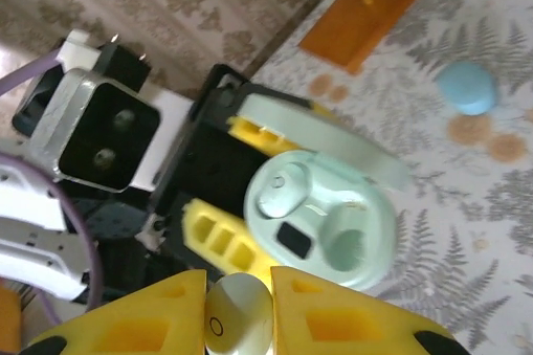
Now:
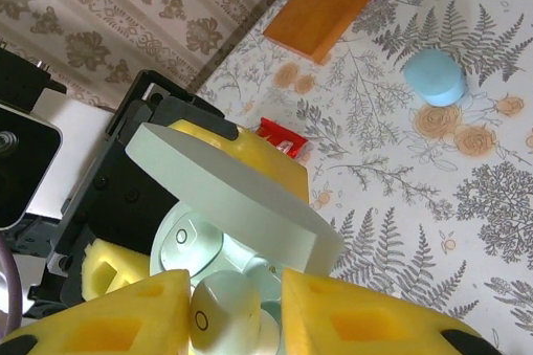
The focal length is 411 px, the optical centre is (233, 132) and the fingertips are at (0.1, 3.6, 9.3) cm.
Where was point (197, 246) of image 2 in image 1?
[289, 192]
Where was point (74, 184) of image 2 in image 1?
[163, 161]
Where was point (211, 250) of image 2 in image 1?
[298, 197]
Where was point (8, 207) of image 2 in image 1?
[121, 177]
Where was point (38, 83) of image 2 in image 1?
[142, 74]
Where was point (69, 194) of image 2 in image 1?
[159, 169]
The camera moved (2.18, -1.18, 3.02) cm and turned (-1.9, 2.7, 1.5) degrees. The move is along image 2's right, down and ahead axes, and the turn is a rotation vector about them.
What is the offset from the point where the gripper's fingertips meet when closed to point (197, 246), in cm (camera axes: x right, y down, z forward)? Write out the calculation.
Match in image 1: (289, 192)
Lens distortion: small
Corrected for the turn = (289, 192) rotated by (1.9, -2.7, -1.5) degrees = (271, 177)
Shift in x = 271 − 197 = 74 px
Pixels from centre = 271 − 233 = 38 px
Depth = (focal length × move right − pixels from centre × move ahead) ÷ shift = (411 × 2.18 − 38 × 3.02) ÷ 74 = (895.98 − 114.76) ÷ 74 = 781.22 ÷ 74 = 10.6 cm
Right of the camera = (x − centre x) × depth ÷ focal length = (197 − 233) × 10.6 ÷ 411 = -0.9 cm
Down from the camera = (y − centre y) × depth ÷ focal length = (246 − 132) × 10.6 ÷ 411 = 2.9 cm
From the fingertips = (right, down, depth) − fingertips = (-0.9, 2.9, 10.6) − (0.1, 3.6, 9.3) = (-1.0, -0.7, 1.3) cm
Would the fingertips close on that exact spot? maybe
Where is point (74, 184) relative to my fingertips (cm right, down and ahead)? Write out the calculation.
Match in image 1: (163, 161)
Lens distortion: small
Corrected for the turn = (163, 161) rotated by (1.9, -2.7, -1.5) degrees = (144, 150)
Shift in x = 144 − 74 = 70 px
Pixels from centre = 144 − 233 = -89 px
Depth = (focal length × move right − pixels from centre × move ahead) ÷ shift = (411 × 2.18 − (-89) × 3.02) ÷ 70 = (895.98 − (-268.78)) ÷ 70 = 1164.76 ÷ 70 = 16.6 cm
Right of the camera = (x − centre x) × depth ÷ focal length = (74 − 233) × 16.6 ÷ 411 = -6.4 cm
Down from the camera = (y − centre y) × depth ÷ focal length = (184 − 132) × 16.6 ÷ 411 = 2.1 cm
From the fingertips = (right, down, depth) − fingertips = (-6.4, 2.1, 16.6) − (0.1, 3.6, 9.3) = (-6.5, -1.5, 7.3) cm
Would the fingertips close on that exact spot? no
